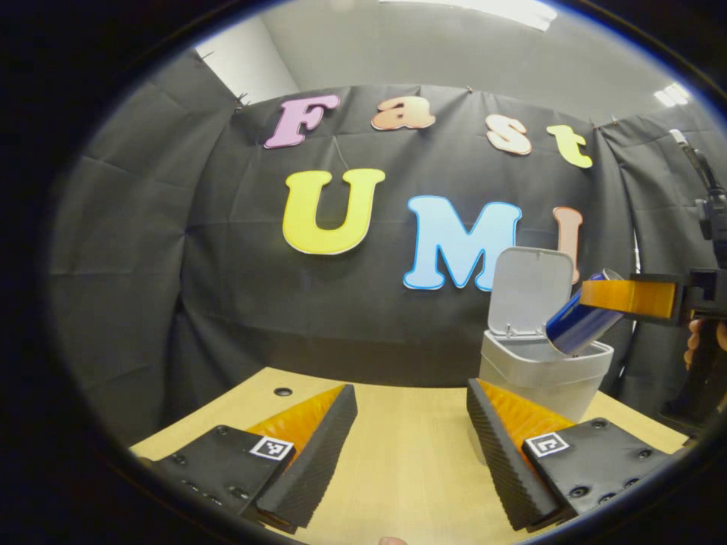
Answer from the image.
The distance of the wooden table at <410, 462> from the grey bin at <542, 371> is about 34 cm.
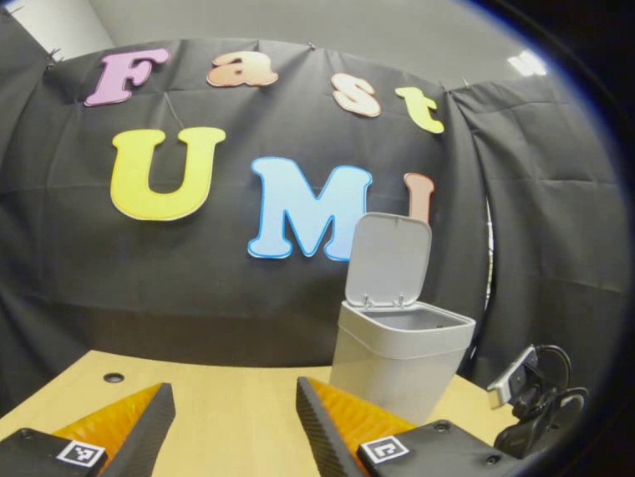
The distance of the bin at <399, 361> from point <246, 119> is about 84 cm.
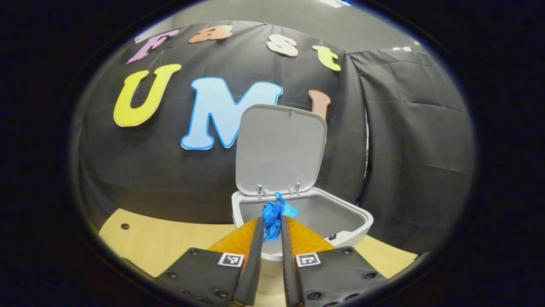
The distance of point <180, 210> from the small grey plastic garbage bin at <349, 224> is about 61 cm.
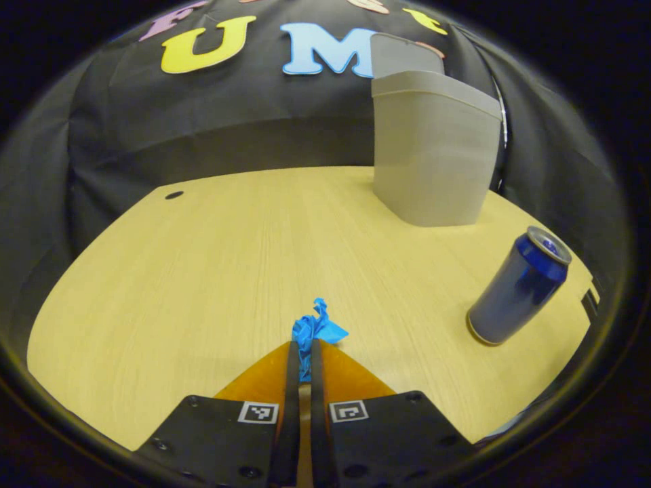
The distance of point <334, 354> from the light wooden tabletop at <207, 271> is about 20 cm.
